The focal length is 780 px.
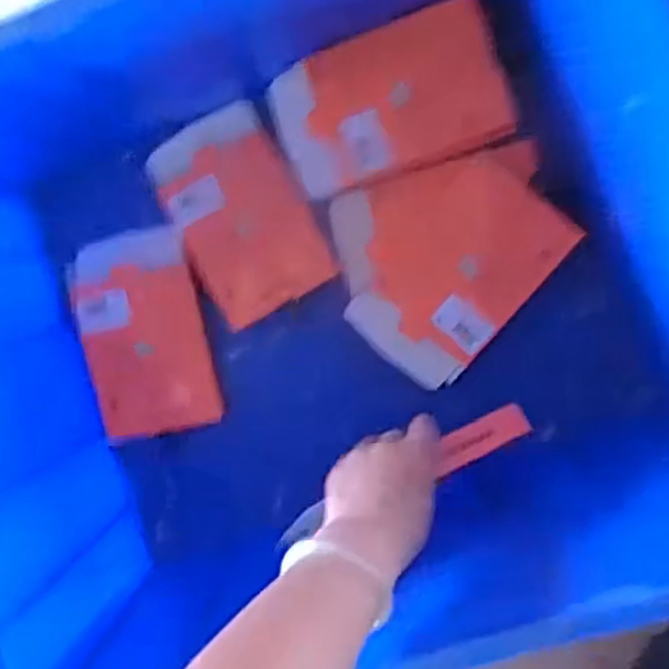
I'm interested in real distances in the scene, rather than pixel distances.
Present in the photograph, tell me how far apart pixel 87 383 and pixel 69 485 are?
0.392 ft

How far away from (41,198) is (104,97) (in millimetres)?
119

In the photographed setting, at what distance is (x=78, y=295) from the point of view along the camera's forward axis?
0.823 meters

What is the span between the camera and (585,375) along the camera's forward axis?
82.5 cm

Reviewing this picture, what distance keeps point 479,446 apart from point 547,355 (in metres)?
0.183

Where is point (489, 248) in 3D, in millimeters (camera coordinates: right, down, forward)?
(149, -84, 759)

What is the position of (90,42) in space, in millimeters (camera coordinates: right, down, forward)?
(-233, -278, 722)

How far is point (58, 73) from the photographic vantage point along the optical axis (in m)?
0.719

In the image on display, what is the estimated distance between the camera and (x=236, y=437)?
842 mm

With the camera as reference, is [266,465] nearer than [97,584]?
No

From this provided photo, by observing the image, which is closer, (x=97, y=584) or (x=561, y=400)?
(x=97, y=584)

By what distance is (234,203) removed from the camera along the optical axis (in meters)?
0.816

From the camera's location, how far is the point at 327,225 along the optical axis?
0.811 metres

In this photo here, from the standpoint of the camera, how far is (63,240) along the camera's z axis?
80.1 centimetres

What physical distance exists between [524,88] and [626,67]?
218mm

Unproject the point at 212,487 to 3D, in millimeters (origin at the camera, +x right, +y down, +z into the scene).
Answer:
(-132, 163, 852)

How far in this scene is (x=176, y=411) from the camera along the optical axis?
835 millimetres

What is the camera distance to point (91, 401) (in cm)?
82.2

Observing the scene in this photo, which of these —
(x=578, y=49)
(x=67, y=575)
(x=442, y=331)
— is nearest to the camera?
(x=578, y=49)

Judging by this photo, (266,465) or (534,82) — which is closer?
(534,82)

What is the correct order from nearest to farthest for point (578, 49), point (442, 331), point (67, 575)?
point (578, 49) → point (67, 575) → point (442, 331)

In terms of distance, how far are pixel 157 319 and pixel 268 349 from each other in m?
0.123

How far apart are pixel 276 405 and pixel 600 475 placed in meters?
0.330
